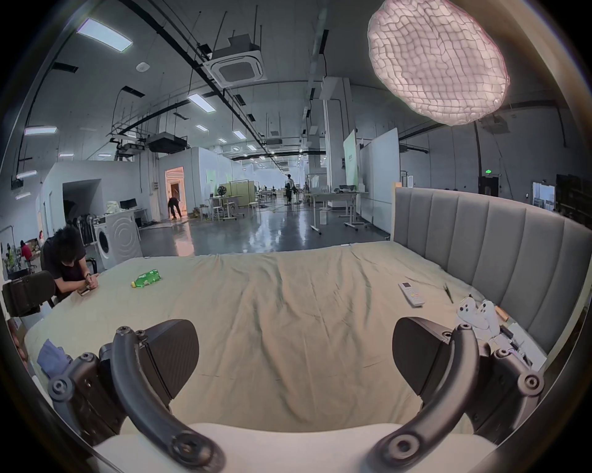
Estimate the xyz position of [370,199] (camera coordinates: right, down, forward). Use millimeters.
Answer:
(1606, -818, 3528)

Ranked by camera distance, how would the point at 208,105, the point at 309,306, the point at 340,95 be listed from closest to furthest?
1. the point at 309,306
2. the point at 208,105
3. the point at 340,95

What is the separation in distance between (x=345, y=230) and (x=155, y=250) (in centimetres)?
400.4

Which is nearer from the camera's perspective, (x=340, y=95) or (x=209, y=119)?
(x=340, y=95)

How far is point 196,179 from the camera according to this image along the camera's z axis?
6.112 meters

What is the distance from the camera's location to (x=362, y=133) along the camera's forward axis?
6.120 metres

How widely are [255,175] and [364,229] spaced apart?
533.3 centimetres

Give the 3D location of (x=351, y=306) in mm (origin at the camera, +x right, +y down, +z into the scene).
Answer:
(172, 218, 500)

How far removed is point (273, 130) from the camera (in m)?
7.105

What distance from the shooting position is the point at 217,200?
5.973m

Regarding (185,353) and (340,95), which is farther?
(340,95)

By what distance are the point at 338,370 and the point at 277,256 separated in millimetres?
704

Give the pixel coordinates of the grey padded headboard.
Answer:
(499, 243)

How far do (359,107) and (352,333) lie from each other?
802.5cm

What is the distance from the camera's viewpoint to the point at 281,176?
7.086 meters

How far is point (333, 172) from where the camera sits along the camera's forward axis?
219.55 inches

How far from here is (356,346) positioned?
35.0 cm

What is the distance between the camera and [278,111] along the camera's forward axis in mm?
6241
